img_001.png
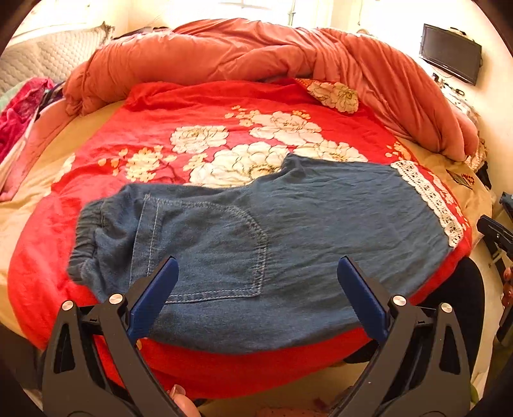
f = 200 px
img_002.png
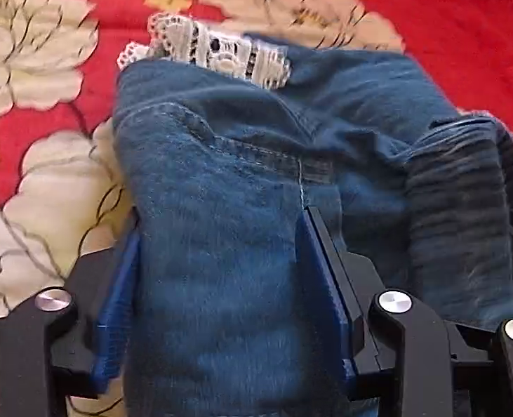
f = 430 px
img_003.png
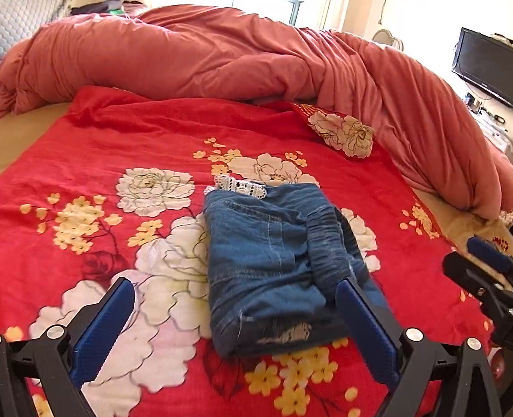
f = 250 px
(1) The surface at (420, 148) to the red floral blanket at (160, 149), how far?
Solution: Approximately 60.6cm.
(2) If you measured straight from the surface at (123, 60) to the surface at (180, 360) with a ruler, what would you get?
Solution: ~59.4cm
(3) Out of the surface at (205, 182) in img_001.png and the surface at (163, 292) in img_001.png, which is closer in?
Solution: I'd say the surface at (163, 292) in img_001.png.
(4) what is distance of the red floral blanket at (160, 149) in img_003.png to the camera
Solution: That's 40.7cm.
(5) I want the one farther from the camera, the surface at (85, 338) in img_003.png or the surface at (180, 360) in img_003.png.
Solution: That would be the surface at (180, 360) in img_003.png.
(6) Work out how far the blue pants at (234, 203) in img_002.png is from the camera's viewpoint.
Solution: The blue pants at (234, 203) in img_002.png sits about 13.1cm away.
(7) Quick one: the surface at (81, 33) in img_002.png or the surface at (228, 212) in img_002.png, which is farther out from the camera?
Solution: The surface at (81, 33) in img_002.png is the more distant one.
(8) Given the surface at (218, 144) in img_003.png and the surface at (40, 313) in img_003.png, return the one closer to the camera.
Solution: I'd say the surface at (40, 313) in img_003.png.
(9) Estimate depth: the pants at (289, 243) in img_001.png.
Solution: Close to 17.8cm.
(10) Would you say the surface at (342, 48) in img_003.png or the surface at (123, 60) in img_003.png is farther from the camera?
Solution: My answer is the surface at (342, 48) in img_003.png.
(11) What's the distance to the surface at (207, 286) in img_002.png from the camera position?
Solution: Roughly 11.3cm.
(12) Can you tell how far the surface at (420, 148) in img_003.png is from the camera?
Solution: It's roughly 53.1cm from the lens.
